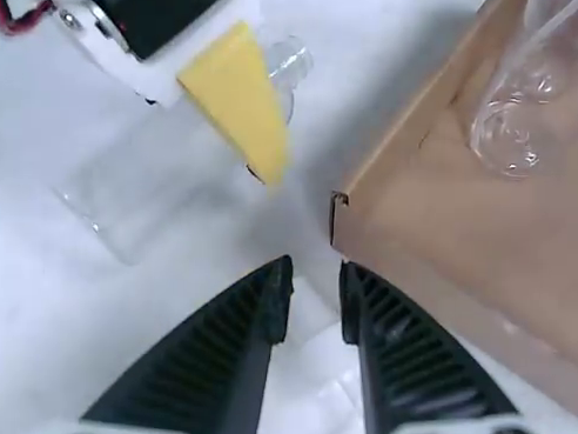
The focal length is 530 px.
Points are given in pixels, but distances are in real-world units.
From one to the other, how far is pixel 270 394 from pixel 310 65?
0.152m

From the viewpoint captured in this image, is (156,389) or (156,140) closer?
(156,389)

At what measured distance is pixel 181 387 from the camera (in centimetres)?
9.3

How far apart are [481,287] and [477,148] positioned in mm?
64

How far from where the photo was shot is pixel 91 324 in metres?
0.214

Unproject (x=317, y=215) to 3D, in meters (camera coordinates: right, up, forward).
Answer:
(0.012, 0.001, 0.226)

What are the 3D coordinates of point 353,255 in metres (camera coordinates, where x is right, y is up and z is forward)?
(0.026, -0.016, 0.213)

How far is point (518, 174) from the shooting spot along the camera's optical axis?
23.1cm

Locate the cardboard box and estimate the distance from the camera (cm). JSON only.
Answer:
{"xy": [558, 258], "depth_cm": 22.0}

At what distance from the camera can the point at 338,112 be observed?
0.247 m

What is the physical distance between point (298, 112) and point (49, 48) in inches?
4.91

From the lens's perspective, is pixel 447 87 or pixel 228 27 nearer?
pixel 228 27

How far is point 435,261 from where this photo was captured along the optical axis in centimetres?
22.3

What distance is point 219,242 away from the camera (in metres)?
0.224

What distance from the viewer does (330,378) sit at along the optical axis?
202 mm

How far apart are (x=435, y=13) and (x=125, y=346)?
0.215m

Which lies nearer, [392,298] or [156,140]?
[392,298]

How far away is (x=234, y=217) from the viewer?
0.228 meters
